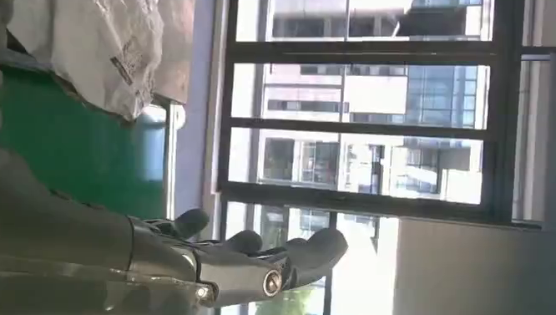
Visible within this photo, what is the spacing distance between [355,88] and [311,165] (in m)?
0.667

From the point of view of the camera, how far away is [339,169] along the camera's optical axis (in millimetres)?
2787

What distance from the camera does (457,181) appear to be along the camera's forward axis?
2.621 meters

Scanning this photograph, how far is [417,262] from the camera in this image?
2599mm

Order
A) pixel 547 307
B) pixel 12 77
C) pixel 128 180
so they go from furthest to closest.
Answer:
pixel 547 307 > pixel 128 180 > pixel 12 77

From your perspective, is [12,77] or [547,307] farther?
[547,307]

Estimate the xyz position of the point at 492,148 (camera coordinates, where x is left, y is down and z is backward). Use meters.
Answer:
(-1.455, -0.065, -2.571)

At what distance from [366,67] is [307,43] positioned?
18.96 inches

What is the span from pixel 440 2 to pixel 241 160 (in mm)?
1859

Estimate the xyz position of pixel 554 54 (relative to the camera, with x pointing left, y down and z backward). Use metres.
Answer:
(-1.777, -0.665, -2.435)

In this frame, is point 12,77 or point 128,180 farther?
point 128,180

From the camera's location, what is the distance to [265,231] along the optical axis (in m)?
2.901

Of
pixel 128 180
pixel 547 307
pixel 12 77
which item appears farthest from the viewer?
pixel 547 307

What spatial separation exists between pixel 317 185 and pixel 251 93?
0.901 meters

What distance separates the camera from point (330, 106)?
9.167 ft

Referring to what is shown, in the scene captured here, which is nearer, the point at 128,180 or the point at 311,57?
the point at 128,180

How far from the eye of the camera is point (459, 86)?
2617 millimetres

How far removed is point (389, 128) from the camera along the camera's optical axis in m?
2.705

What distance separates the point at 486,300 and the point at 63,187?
8.971 feet

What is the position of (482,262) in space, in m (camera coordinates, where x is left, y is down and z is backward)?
(-1.346, 0.696, -2.516)

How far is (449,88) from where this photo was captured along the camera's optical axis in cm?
263.1

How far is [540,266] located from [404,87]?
144.3 cm

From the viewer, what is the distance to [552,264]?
2432 millimetres
